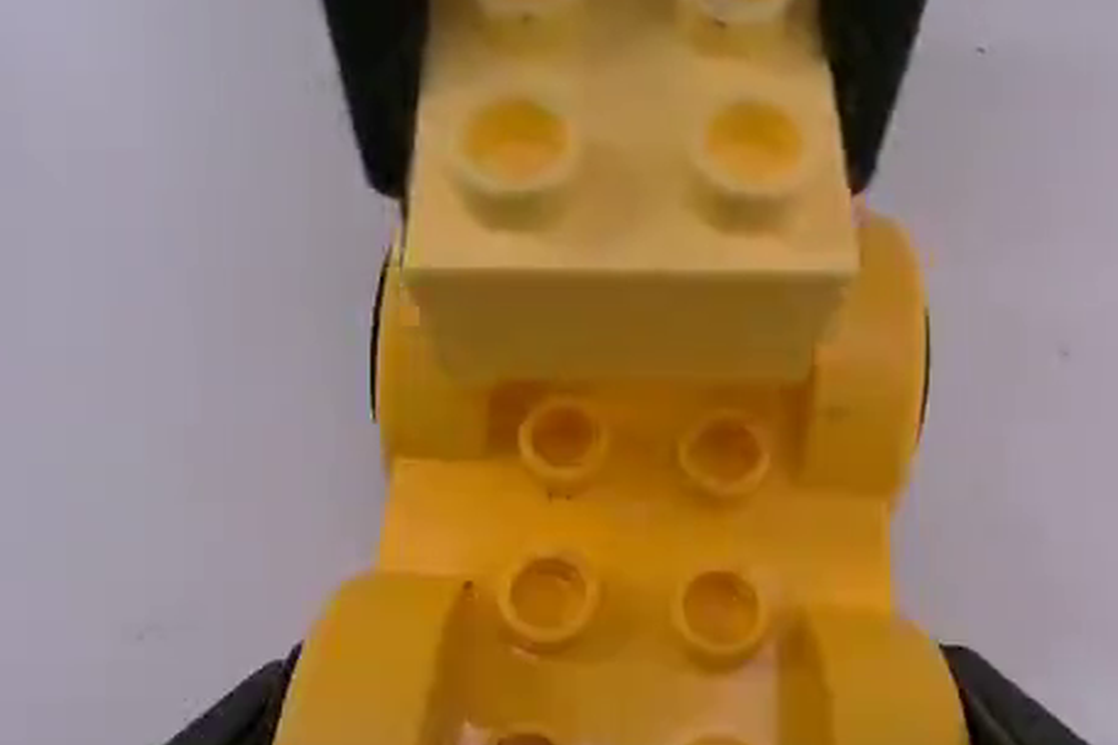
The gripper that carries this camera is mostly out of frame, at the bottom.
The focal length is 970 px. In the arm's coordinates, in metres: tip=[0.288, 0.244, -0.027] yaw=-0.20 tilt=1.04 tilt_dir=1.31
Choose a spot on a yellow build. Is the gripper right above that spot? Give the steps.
Yellow build: at (623, 694)
Where the gripper would land: (625, 709)
Offset right in the picture ≈ -0.001 m
Offset up in the picture ≈ -0.001 m
Picture right, in the arm's axes = (cos(yaw), sin(yaw)) = (cos(-0.20), sin(-0.20)) = (0.980, -0.199)
Picture up, in the arm's axes = (-sin(yaw), cos(yaw)) = (0.199, 0.980)
Move = offset right * picture right + offset up * picture up = -0.001 * (0.980, -0.199) + (-0.001) * (0.199, 0.980) = (-0.001, -0.001) m
Goal = tip + move = (0.288, 0.244) + (-0.001, -0.001) = (0.287, 0.243) m
Distance to move = sqrt((-0.001)^2 + (-0.001)^2) = 0.001 m
Lined up (within 0.02 m)? 0.001 < 0.02, so yes
